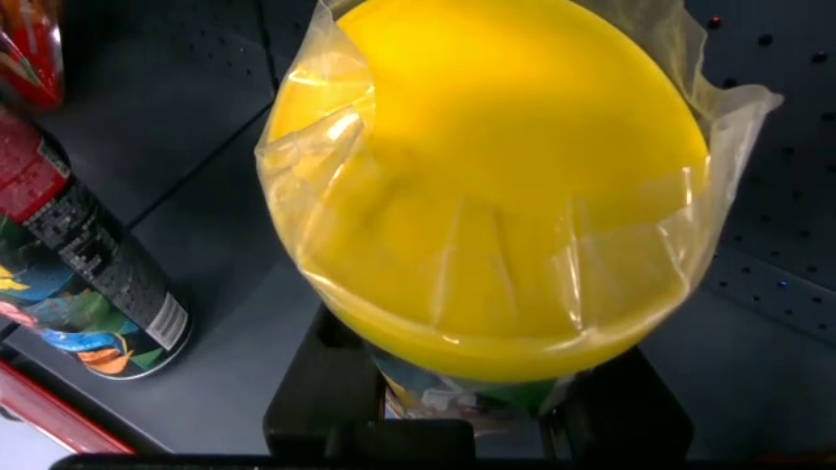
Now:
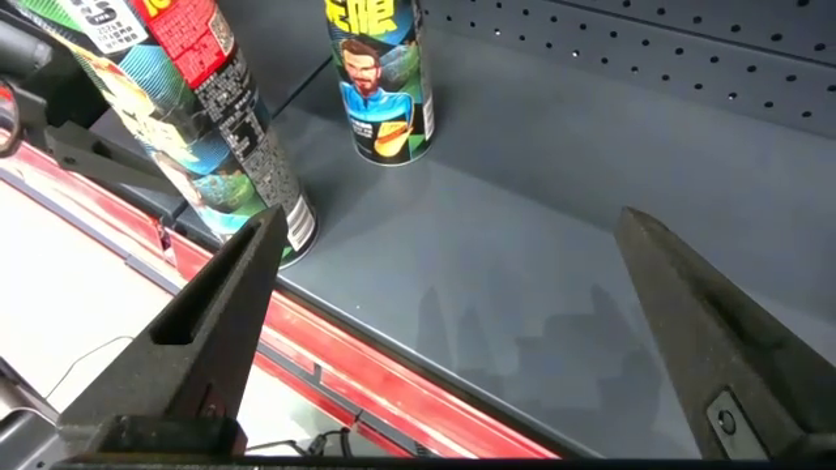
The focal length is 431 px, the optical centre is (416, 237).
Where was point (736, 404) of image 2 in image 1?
on the gripper
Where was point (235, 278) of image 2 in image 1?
on the gripper
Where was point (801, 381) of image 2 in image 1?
on the gripper
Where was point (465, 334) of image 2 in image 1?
out of view
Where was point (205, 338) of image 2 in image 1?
on the gripper
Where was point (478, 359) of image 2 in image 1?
out of view
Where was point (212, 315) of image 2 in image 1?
on the gripper
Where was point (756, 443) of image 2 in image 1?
on the gripper
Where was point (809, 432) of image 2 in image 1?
on the gripper
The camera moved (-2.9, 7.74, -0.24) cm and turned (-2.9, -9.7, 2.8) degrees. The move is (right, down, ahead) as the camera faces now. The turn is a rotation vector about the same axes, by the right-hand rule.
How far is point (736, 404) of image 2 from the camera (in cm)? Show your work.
Match in image 1: it moves with the camera, so can't triangulate
Estimated depth: about 7.5 cm
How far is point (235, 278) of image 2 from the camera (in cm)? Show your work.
Match in image 1: it moves with the camera, so can't triangulate
Estimated depth: about 9.0 cm
